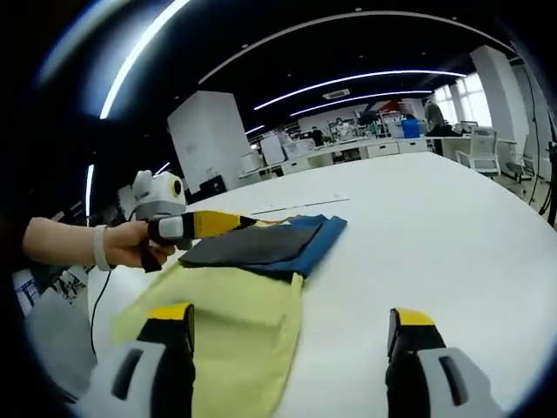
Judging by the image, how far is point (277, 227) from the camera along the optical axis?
35.3 centimetres

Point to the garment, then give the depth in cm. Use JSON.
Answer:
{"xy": [260, 248], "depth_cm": 29.9}

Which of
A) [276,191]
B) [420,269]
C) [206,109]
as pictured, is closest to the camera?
[420,269]

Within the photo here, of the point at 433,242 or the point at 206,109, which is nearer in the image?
the point at 433,242

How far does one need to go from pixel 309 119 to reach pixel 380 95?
2.674 m

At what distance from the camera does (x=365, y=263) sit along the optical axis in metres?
0.203

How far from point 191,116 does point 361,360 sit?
344.3 centimetres

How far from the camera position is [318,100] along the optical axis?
5.085m

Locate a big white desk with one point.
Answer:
[452,226]

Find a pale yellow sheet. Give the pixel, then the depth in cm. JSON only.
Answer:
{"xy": [235, 322], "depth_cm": 17.3}

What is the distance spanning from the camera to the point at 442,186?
0.312 m

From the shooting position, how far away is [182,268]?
33.2 centimetres

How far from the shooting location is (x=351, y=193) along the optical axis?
1.471 feet

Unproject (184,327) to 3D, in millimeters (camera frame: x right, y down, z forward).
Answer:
(-53, 53, 71)

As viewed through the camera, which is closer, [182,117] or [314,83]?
[182,117]

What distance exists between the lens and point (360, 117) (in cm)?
484.8

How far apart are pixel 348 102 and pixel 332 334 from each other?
659.8cm

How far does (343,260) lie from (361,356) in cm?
13.0

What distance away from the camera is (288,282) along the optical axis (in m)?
0.214

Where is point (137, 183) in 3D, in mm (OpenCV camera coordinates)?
(-215, -56, 193)
